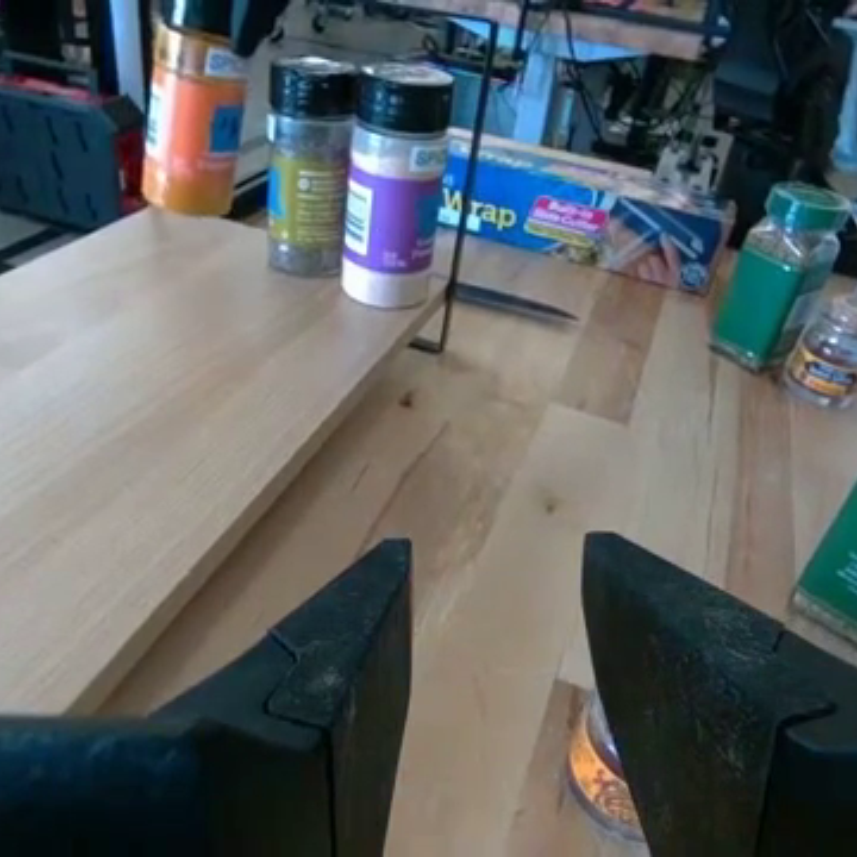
[request] Looking from the camera, where would a wedge on the purple-labelled jar @ (396, 155) stop it from drifting sideways into the orange jar @ (198, 117), left or right?
[reply] left
[request] Which direction, right or left in the image, do you nudge the purple-labelled jar @ (396, 155) to move it farther from the orange jar @ (198, 117)?
[reply] right
